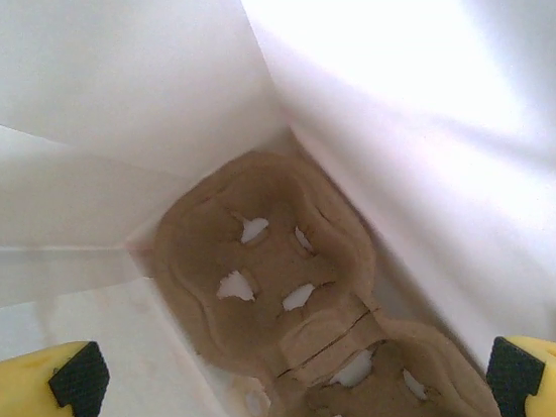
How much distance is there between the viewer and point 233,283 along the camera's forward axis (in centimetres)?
24.4

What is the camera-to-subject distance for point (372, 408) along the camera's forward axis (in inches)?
8.96

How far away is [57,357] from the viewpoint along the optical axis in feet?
0.27

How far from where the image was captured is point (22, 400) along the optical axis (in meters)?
0.07

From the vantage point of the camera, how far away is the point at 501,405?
0.09 meters

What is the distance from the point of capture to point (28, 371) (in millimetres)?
76

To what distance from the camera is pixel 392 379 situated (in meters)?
0.23
